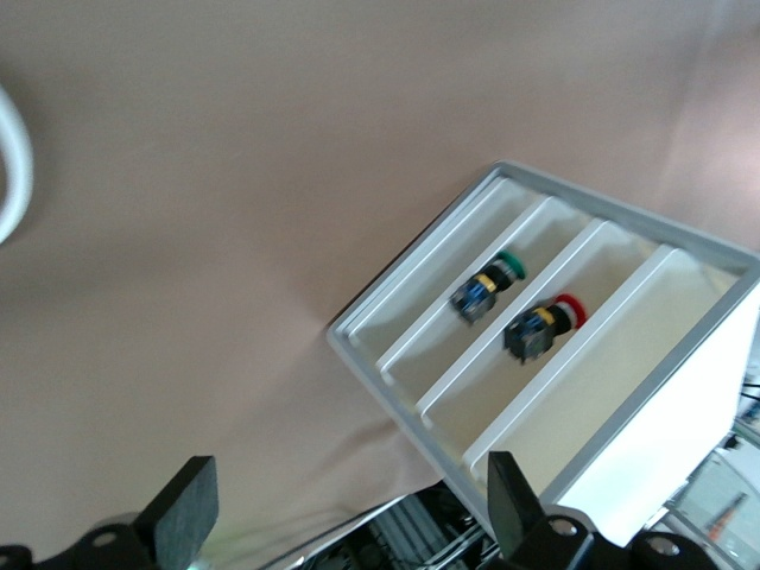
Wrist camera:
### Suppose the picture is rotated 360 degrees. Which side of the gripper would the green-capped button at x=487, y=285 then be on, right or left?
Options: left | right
right

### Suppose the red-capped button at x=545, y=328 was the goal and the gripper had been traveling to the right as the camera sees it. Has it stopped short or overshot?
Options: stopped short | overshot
stopped short

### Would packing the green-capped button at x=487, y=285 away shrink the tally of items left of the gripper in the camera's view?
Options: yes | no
no

